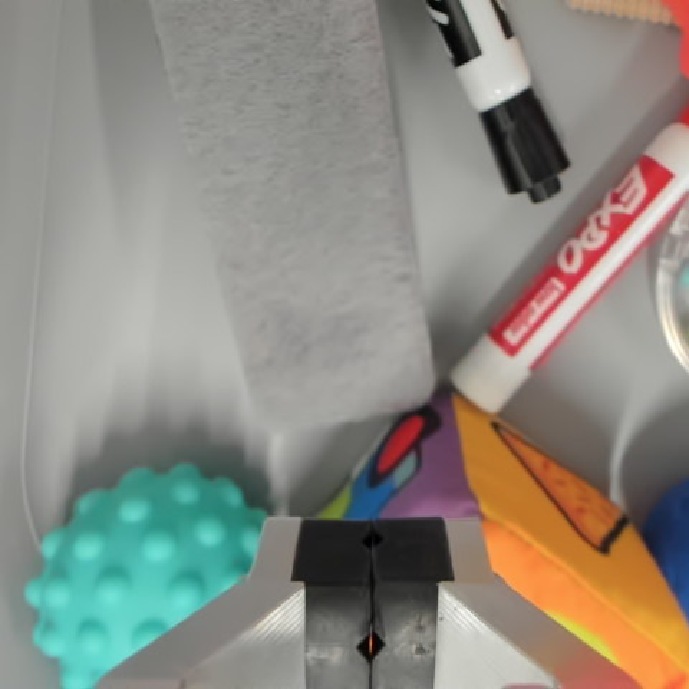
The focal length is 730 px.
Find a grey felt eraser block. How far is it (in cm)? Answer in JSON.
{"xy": [277, 82], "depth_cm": 17.4}
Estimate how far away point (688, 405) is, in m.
0.236
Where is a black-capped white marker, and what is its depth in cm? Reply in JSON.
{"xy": [484, 49], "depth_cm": 18.5}
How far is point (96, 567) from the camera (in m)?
0.190
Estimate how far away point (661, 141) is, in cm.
20.0
